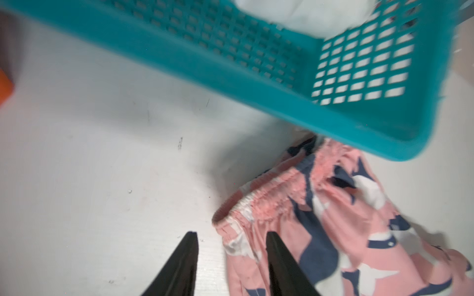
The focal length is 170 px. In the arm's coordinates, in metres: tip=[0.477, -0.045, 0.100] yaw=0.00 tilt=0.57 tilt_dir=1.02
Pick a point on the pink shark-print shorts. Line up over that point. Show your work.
Pink shark-print shorts: pixel (318, 199)
Going straight down, the gripper lands at: (217, 210)
Offset right in the image ≈ 0.090 m
Offset up in the image ≈ 0.004 m
Image right, in the arm's axes = (cos(yaw), sin(yaw)) = (cos(0.00), sin(0.00)) = (1.000, 0.000)
Image up, in the arm's axes = (-sin(yaw), cos(yaw)) = (0.000, 1.000)
Move = offset right × image right + offset up × image up = 0.090 × (1.000, 0.000) + 0.004 × (0.000, 1.000) = (0.090, 0.004) m
Goal = tip + move = (0.477, -0.045) + (0.090, 0.004) = (0.567, -0.041) m
Length of the move = √(0.090² + 0.004²) = 0.090 m
Lined up before the move (within 0.02 m)? 0.090 ≥ 0.02, so no
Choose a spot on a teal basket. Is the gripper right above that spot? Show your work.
Teal basket: pixel (354, 86)
Going straight down, the gripper lands at: (217, 210)
Offset right in the image ≈ 0.120 m
Offset up in the image ≈ 0.100 m
Image right, in the arm's axes = (cos(yaw), sin(yaw)) = (cos(0.00), sin(0.00)) = (1.000, 0.000)
Image up, in the arm's axes = (-sin(yaw), cos(yaw)) = (0.000, 1.000)
Move = offset right × image right + offset up × image up = 0.120 × (1.000, 0.000) + 0.100 × (0.000, 1.000) = (0.120, 0.100) m
Goal = tip + move = (0.477, -0.045) + (0.120, 0.100) = (0.597, 0.055) m
Length of the move = √(0.120² + 0.100²) = 0.156 m
Lined up (within 0.02 m)? 0.156 ≥ 0.02, so no
